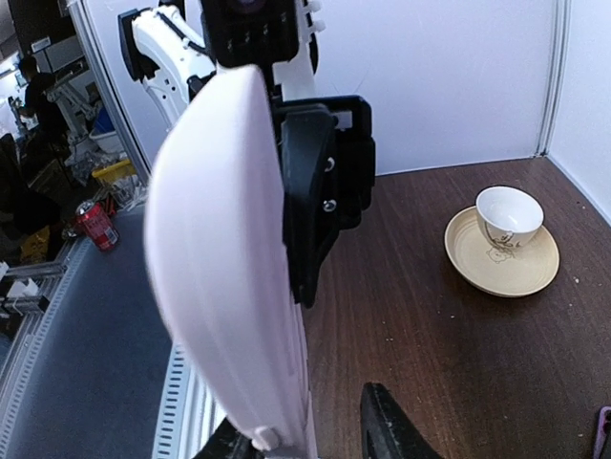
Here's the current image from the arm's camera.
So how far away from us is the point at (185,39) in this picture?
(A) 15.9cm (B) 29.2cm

B

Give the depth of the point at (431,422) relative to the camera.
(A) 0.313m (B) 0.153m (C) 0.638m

A

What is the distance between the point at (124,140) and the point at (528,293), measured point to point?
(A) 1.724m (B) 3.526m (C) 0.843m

C

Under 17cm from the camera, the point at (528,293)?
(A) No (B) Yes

A

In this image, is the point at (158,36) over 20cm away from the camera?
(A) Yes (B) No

A

